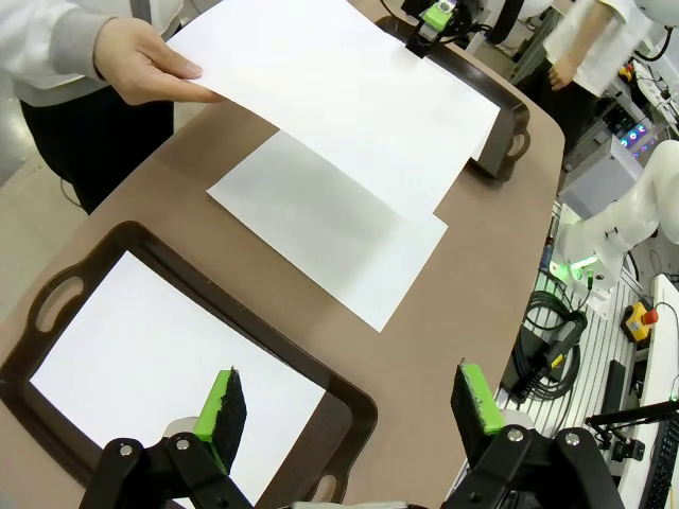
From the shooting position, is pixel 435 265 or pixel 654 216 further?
pixel 654 216

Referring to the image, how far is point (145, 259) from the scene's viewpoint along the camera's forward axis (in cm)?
42.8

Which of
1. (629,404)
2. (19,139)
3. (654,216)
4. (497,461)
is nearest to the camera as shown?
(497,461)

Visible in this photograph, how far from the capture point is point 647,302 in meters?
0.88

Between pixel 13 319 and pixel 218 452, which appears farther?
pixel 13 319

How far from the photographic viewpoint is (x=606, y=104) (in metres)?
1.92

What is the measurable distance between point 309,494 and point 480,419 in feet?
1.19

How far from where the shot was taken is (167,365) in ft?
1.29

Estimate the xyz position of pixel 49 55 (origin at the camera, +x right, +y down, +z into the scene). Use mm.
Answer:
(-310, -216, 282)

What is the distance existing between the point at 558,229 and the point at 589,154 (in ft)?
5.58

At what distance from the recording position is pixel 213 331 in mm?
423

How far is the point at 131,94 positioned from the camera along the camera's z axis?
11.55 inches

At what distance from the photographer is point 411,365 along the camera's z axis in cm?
48.0

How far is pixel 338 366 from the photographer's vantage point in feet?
1.49

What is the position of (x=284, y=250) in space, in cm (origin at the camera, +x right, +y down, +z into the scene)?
(-6.9, -0.9, 49.0)

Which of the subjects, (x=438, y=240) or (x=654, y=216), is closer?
(x=438, y=240)

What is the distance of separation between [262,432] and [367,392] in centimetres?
13.7

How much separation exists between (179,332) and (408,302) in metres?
0.30

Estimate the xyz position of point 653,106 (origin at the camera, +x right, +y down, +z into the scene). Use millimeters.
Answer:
(2018, -969, 1710)

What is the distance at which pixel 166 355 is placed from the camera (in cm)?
39.6

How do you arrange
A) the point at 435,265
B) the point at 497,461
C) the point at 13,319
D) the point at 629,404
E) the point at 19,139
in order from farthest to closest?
1. the point at 19,139
2. the point at 629,404
3. the point at 435,265
4. the point at 13,319
5. the point at 497,461

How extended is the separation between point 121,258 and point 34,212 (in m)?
1.31

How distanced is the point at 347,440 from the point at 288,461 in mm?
74
